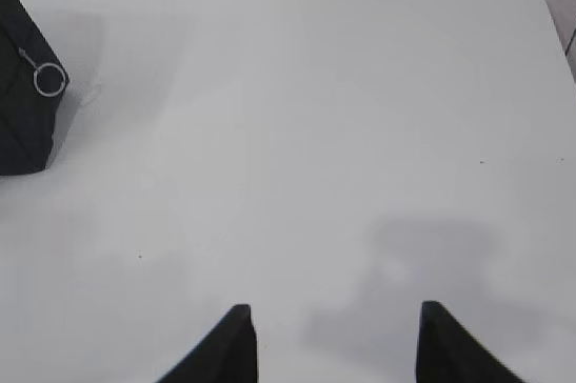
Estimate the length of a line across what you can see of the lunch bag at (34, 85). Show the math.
Physical size ~ 12.8 cm
Edges: (34, 23), (34, 173)
Size in the image = 173 - 23 = 150 px
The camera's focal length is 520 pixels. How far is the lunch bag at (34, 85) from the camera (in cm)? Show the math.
Distance from the camera = focal length * physical size / size in the image = 520 * 12.8 / 150 = 44.4 cm
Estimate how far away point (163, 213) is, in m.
0.443
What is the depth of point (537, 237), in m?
0.432
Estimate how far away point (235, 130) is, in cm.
50.2
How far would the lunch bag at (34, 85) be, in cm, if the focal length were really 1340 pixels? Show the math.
Distance from the camera = focal length * physical size / size in the image = 1340 * 12.8 / 150 = 114.3 cm
